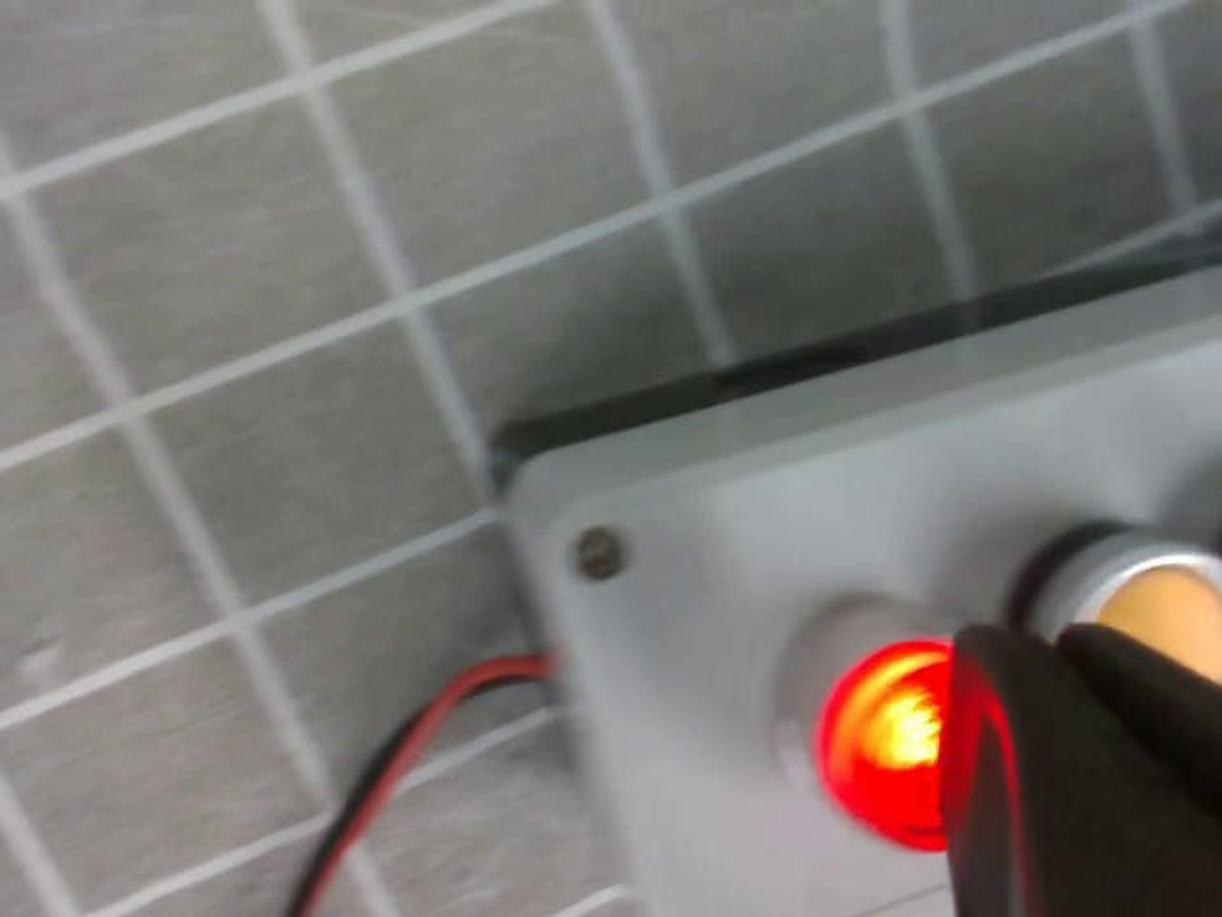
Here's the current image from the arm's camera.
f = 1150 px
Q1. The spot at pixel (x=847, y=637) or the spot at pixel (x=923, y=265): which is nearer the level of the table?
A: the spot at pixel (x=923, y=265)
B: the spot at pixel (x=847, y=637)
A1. A: the spot at pixel (x=923, y=265)

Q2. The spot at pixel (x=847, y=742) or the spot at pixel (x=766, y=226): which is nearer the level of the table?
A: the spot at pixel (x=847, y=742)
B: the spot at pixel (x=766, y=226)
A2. B: the spot at pixel (x=766, y=226)

